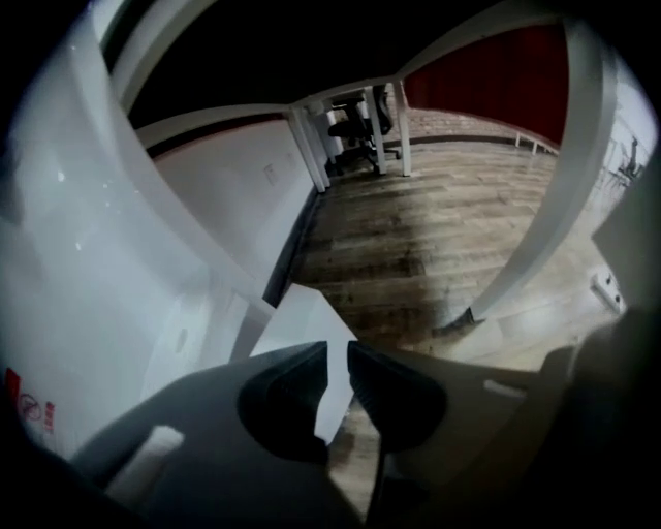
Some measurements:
Q: depth from camera for the office chair at (x=356, y=129)
I need it in cm. Number only.
A: 110.4
Q: does the camera sit more than 27 cm from the point at (x=261, y=179)
Reply YES or NO.
A: YES
Q: Depth of the point at (x=368, y=161) from the viewer (cm)? Number only.
A: 150.5
Q: Camera-to-point at (x=334, y=173) range (cm)? Number only.
A: 151.7
